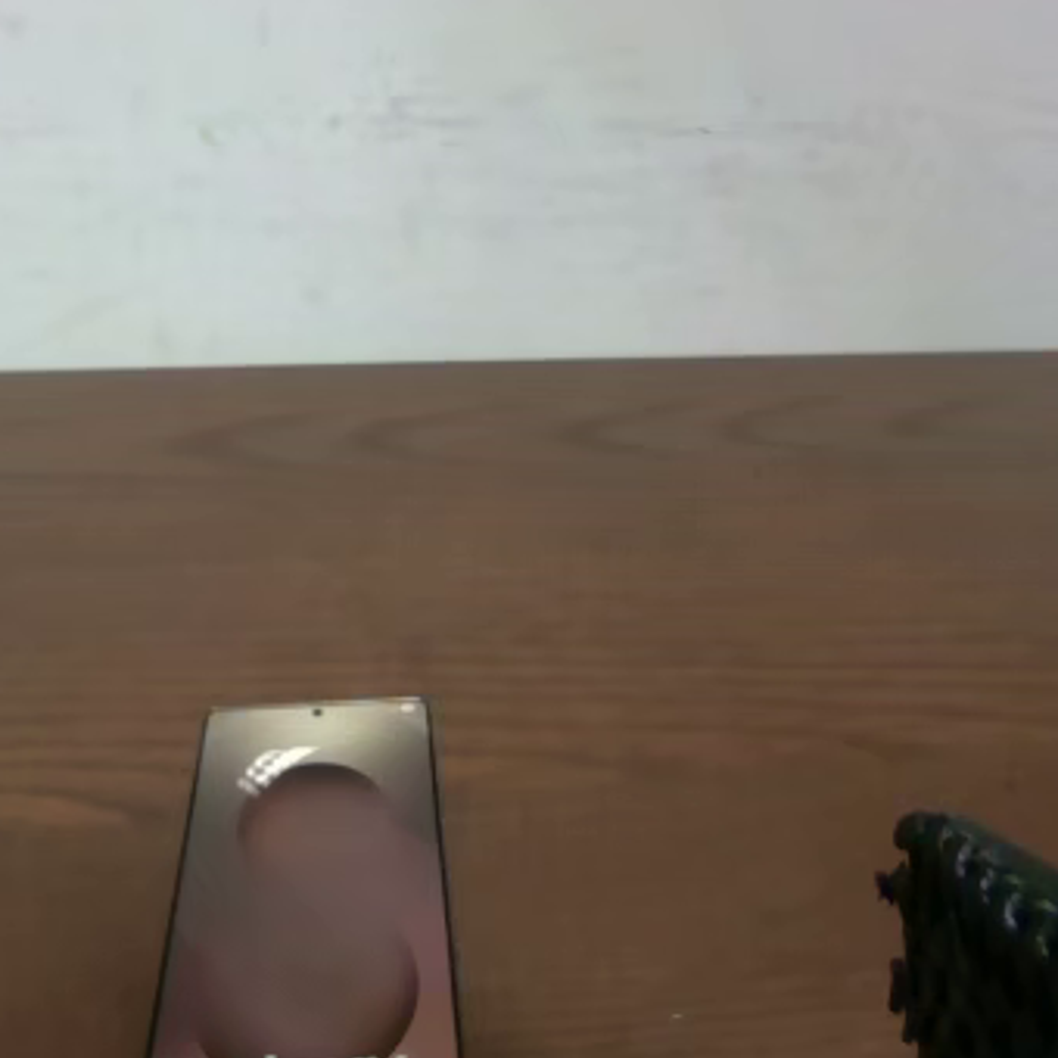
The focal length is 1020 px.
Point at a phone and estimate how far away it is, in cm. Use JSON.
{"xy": [309, 978], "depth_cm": 27.0}
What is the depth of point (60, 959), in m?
0.271
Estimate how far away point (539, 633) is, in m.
0.400
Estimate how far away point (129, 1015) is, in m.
0.258
